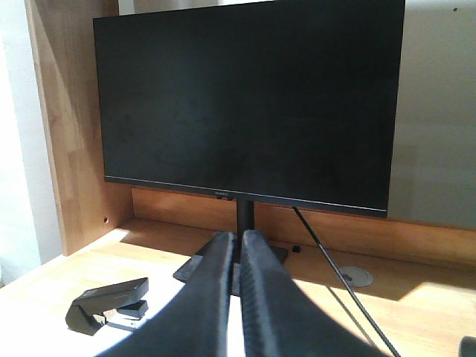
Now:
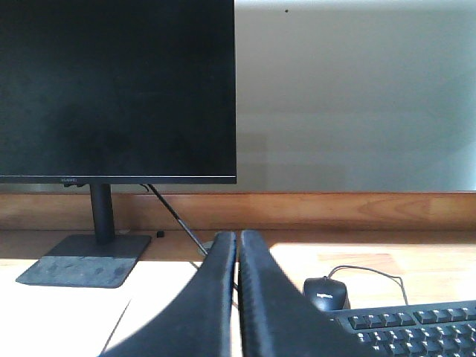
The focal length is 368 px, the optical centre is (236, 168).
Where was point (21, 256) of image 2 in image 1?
[176, 250]
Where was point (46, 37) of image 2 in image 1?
[213, 65]
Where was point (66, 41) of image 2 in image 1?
[229, 68]
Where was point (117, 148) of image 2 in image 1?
[266, 169]
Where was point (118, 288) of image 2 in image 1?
hidden
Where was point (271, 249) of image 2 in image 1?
[418, 288]
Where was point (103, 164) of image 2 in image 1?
[252, 183]
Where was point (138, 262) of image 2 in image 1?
hidden
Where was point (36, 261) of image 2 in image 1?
[188, 258]
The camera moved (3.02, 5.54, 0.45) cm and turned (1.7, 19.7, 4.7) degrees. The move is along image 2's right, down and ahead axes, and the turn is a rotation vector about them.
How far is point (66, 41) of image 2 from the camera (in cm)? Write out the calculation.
Same point in image 1: (229, 68)
Lens distortion: small
Without the rotation = (229, 68) rotated by (-1.7, -19.7, -4.7) degrees = (88, 79)
Disparity in y = 79 - 41 = 38 px
Pixels from centre = 79 - 168 = -89 px
Depth = (focal length × move down - pixels from centre × move ahead) / disparity = (368 × 5.54 - (-89) × 0.45) / 38 = (2038.72 - (-40.05)) / 38 = 2078.77 / 38 = 54.7 cm
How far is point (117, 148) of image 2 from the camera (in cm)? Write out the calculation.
Same point in image 1: (266, 169)
Lens distortion: small
Without the rotation = (266, 169) rotated by (-1.7, -19.7, -4.7) degrees = (138, 183)
Disparity in y = 183 - 148 = 35 px
Pixels from centre = 183 - 168 = 15 px
Depth = (focal length × move down - pixels from centre × move ahead) / disparity = (368 × 5.54 - 15 × 0.45) / 35 = (2038.72 - 6.75) / 35 = 2031.97 / 35 = 58.1 cm
